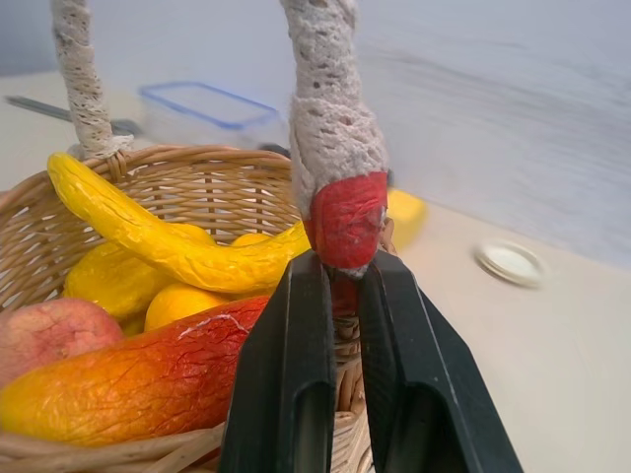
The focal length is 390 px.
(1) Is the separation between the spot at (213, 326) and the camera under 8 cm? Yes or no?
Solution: no
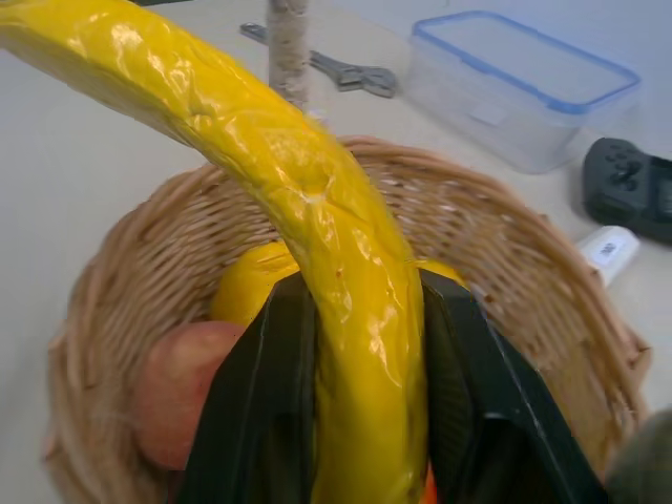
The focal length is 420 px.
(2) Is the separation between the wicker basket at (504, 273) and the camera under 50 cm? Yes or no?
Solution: yes
